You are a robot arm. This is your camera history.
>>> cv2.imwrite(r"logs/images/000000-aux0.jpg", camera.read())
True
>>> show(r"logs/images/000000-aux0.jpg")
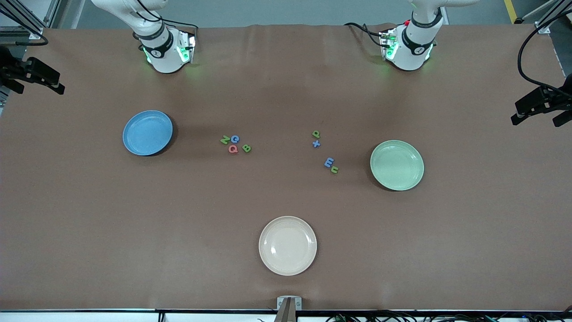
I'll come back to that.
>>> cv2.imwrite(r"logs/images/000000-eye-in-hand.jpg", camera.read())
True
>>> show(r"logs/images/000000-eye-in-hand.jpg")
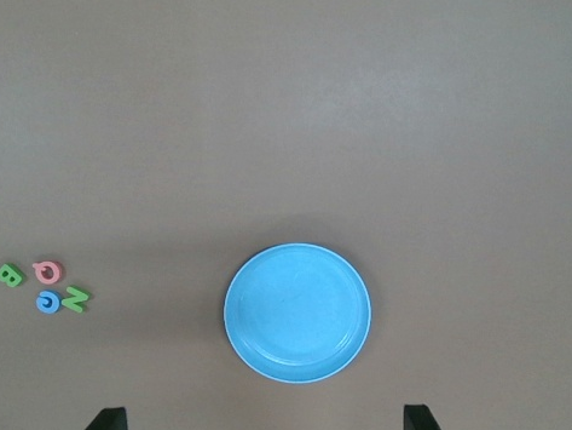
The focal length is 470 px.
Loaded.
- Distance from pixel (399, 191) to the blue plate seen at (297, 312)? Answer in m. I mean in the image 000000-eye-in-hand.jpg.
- 0.214 m
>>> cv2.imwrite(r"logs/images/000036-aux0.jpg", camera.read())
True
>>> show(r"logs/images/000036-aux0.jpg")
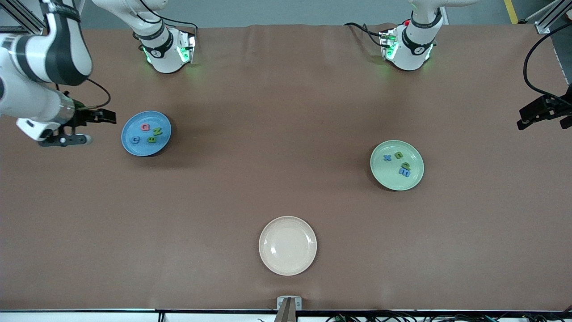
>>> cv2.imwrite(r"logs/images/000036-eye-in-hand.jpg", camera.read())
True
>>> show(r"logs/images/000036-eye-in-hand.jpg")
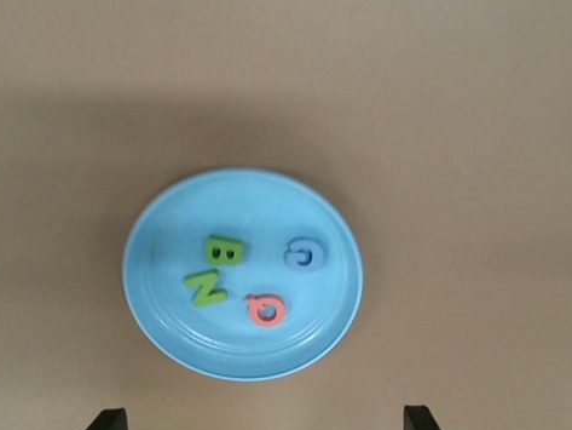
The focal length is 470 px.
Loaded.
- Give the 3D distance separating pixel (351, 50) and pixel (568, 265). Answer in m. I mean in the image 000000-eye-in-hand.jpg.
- 0.414 m
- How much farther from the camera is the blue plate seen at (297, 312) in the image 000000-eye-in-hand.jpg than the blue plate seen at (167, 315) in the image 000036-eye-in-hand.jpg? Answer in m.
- 0.226 m
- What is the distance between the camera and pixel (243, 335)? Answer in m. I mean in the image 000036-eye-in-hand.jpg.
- 0.424 m
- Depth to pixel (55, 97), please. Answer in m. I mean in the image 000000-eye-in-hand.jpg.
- 0.617 m
